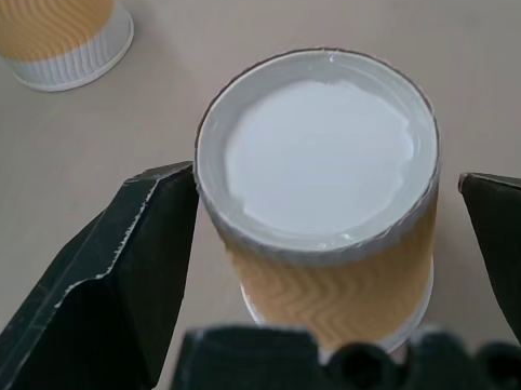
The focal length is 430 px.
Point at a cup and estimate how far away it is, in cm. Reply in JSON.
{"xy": [318, 159], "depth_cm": 8.7}
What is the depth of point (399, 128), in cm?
9.0
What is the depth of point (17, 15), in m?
0.195
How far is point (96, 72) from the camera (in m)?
0.233
